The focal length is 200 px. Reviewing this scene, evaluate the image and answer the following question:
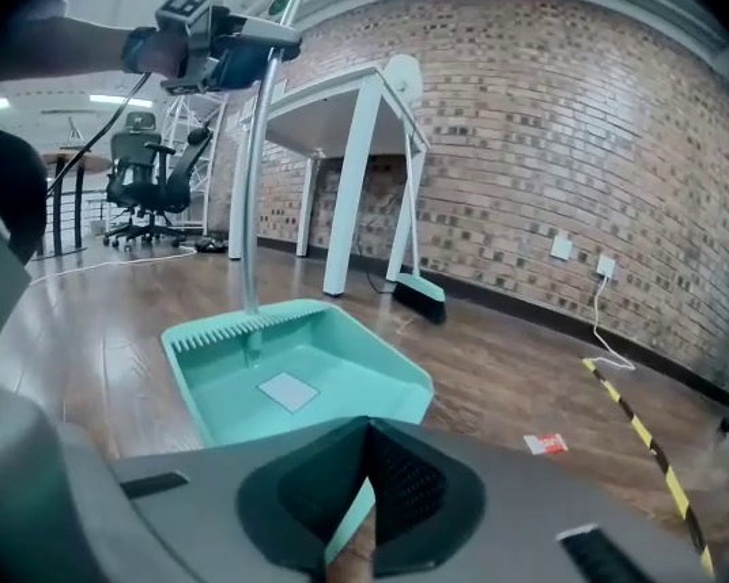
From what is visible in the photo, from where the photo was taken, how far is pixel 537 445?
174mm

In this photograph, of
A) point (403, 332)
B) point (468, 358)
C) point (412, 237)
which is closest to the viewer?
point (468, 358)

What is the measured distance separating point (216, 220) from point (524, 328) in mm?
2984

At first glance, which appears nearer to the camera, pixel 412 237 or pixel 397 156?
pixel 412 237

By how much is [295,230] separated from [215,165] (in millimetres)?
1859

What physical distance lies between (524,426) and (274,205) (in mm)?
1900

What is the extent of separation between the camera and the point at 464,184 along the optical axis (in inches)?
35.27

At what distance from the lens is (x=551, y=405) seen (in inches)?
9.89

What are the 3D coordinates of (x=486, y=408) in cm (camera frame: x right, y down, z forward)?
(18.2, 17.1, 24.6)

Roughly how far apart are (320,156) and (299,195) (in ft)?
1.046

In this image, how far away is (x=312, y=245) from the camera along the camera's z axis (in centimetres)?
141.1

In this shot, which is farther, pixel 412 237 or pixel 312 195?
pixel 312 195

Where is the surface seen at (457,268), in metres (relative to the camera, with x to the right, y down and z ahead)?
(0.463, -0.121, 0.967)

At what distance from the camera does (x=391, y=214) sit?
43.58 inches

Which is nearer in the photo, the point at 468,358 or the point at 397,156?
the point at 468,358

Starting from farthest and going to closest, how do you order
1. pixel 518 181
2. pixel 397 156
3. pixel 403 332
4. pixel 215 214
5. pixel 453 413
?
1. pixel 215 214
2. pixel 397 156
3. pixel 518 181
4. pixel 403 332
5. pixel 453 413

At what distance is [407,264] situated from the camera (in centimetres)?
110.3

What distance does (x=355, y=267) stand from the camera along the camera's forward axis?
124.9 cm

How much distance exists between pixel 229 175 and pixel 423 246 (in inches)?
87.99

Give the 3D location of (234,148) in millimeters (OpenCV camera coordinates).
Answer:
(-1398, -1577, 1800)

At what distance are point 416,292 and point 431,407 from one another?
430 mm

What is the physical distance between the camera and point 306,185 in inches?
50.09

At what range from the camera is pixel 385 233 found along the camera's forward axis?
1139mm
